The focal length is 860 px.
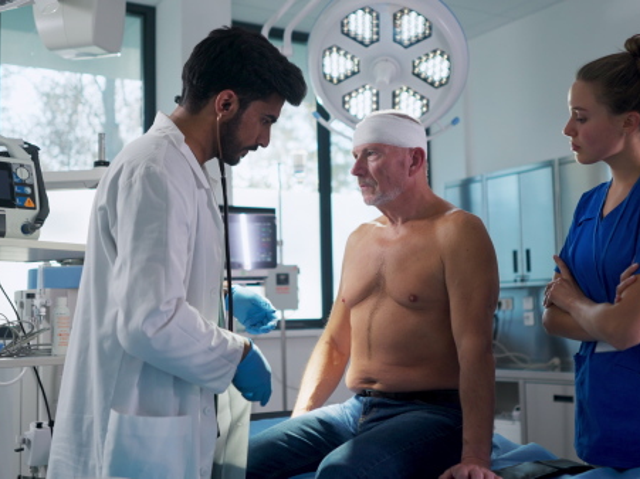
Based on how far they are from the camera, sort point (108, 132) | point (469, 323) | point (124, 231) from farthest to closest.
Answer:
1. point (108, 132)
2. point (469, 323)
3. point (124, 231)

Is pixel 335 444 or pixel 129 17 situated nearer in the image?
pixel 335 444

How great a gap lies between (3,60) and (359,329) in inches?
138

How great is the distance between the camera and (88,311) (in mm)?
1602

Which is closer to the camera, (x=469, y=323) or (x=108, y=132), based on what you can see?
(x=469, y=323)

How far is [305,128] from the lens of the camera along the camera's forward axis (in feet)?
19.5

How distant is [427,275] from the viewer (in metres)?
2.14

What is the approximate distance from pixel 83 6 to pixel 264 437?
4.48 feet

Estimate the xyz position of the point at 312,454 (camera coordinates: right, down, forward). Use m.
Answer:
(-0.02, 0.53, 2.10)

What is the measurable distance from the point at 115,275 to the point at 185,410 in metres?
0.29

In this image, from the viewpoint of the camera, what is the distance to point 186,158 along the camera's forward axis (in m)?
1.64

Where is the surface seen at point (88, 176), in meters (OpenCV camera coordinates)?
(-0.82, -0.22, 3.08)

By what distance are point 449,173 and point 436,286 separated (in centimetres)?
425

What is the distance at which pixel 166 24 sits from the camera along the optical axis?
520 cm

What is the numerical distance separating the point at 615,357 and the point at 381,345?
632 millimetres

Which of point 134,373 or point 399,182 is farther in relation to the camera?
point 399,182

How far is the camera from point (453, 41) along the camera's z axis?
2.04 meters

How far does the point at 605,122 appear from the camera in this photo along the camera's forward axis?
176cm

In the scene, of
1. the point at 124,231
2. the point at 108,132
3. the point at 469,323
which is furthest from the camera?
the point at 108,132

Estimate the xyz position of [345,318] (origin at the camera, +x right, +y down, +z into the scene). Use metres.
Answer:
(0.07, 0.22, 2.42)

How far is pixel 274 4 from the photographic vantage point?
5.46 meters

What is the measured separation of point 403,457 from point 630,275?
61 centimetres

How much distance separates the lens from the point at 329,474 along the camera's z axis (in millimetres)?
1813
